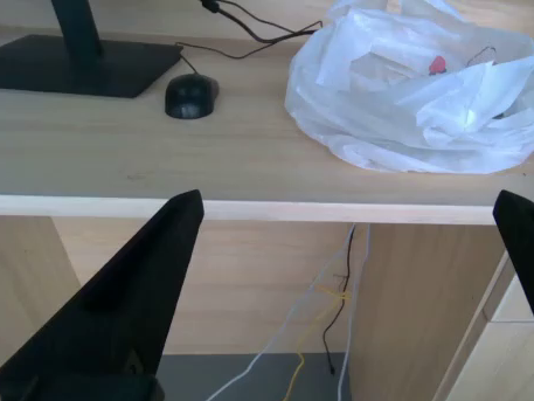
To find the crumpled white shopping bag at (423, 88) in a copy of this photo rotated 180 degrees, should you look on the right or left? Left
Relative to the crumpled white shopping bag at (423, 88), is the camera's pointing error a leftward one? Yes
